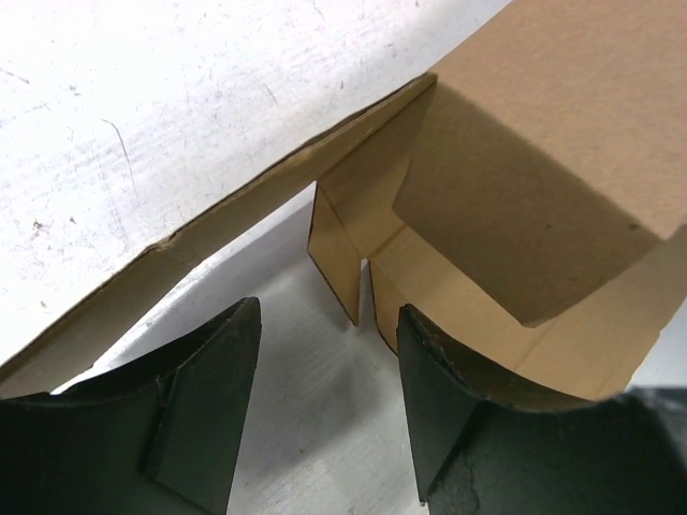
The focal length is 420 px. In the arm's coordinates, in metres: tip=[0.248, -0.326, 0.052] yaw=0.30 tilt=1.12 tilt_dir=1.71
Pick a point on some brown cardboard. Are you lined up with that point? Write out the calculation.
Brown cardboard: at (544, 181)
Spot straight below the gripper: (304, 318)
Gap right in the picture ≈ 0.015 m
Gap up in the picture ≈ 0.016 m
Picture right, in the arm's axes = (cos(yaw), sin(yaw)) = (cos(0.30), sin(0.30)) = (0.955, 0.296)
Picture up, in the arm's axes = (-sin(yaw), cos(yaw)) = (-0.296, 0.955)
Move = gap right × picture right + gap up × picture up = 0.015 × (0.955, 0.296) + 0.016 × (-0.296, 0.955) = (0.010, 0.020) m
Goal = tip + move = (0.248, -0.326) + (0.010, 0.020) = (0.258, -0.306) m
Distance to move = √(0.010² + 0.020²) = 0.022 m
Lined up (within 0.02 m)? 0.022 ≥ 0.02, so no
